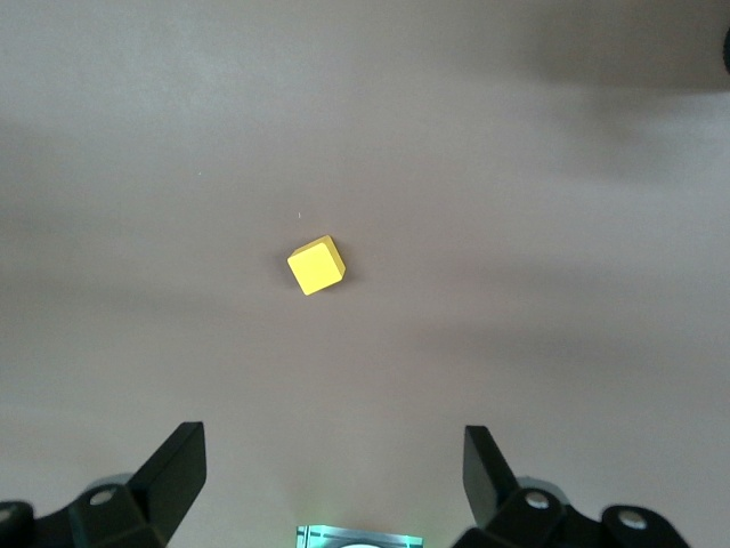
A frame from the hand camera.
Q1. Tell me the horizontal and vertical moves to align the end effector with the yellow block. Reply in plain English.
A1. The move is 1.8in left and 1.3in up.

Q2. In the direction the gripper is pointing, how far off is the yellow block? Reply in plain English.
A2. About 13.9in, forward only.

